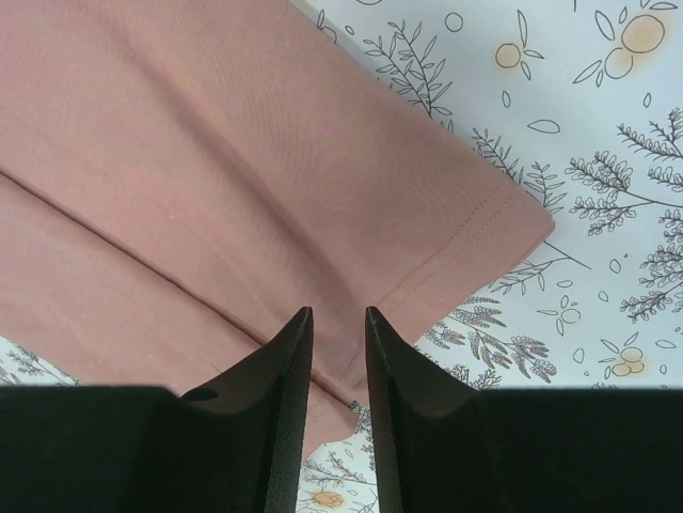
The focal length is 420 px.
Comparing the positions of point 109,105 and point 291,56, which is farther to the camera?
point 109,105

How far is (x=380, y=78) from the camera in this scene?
156 millimetres

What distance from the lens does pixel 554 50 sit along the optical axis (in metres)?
0.143

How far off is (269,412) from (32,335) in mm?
261

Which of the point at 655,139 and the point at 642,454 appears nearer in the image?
the point at 642,454

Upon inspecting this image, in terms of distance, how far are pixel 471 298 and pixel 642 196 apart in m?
0.078

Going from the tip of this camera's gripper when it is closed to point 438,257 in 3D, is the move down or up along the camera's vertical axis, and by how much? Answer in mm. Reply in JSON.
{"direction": "up", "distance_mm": 21}

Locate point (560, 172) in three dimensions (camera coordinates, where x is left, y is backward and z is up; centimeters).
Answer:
(-8.5, -16.2, 3.4)

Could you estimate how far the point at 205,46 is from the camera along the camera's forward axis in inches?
6.32

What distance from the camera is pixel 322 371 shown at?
0.742 feet

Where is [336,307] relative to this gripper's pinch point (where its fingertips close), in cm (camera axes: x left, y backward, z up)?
(0.1, -5.7, -0.3)

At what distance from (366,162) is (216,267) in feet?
0.305

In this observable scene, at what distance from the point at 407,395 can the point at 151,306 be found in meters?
0.194

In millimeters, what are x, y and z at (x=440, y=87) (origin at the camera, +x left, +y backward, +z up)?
(-36, -154, 64)

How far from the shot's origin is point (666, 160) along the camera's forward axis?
0.504 ft

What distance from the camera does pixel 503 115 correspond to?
156 mm

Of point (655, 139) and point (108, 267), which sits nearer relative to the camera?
point (655, 139)

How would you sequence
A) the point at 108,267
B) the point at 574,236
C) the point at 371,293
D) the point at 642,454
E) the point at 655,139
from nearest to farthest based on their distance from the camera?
the point at 642,454
the point at 655,139
the point at 574,236
the point at 371,293
the point at 108,267

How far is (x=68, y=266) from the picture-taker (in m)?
0.224

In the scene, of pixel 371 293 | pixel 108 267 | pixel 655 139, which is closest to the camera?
pixel 655 139

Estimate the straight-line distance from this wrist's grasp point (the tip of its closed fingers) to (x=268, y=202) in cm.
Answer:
6.7

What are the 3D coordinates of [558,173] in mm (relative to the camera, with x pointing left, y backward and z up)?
(-84, -162, 34)

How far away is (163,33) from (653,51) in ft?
0.576

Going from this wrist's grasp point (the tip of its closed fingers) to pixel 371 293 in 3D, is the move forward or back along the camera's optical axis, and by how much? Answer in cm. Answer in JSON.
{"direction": "forward", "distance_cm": 5.0}

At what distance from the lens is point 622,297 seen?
0.182 metres

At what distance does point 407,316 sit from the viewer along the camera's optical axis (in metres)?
0.202

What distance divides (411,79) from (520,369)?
0.481 feet
